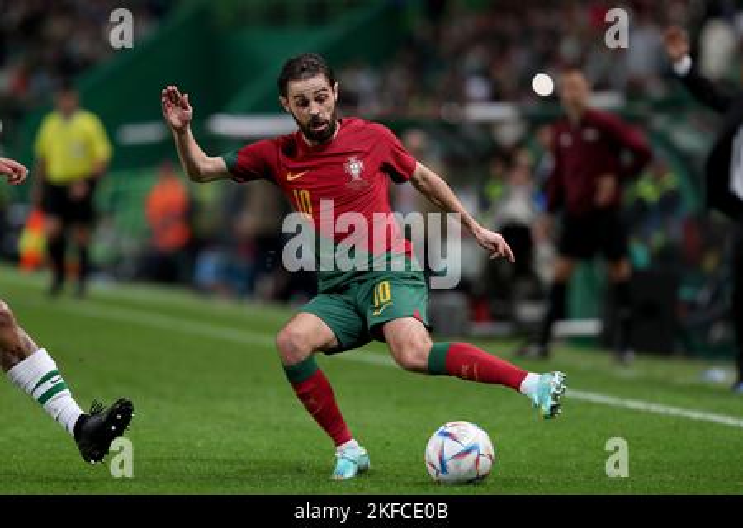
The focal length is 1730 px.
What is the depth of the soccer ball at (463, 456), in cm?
767.6
